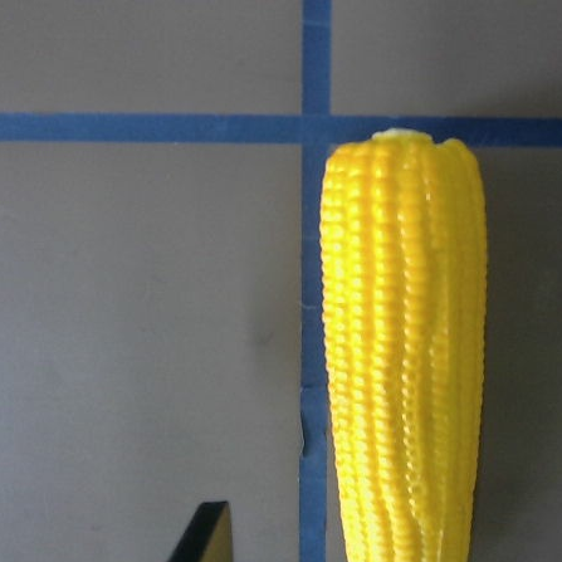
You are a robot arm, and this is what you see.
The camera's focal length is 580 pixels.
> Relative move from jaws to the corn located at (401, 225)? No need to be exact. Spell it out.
One millimetre left, then seventy-nine millimetres up, then nine millimetres forward.
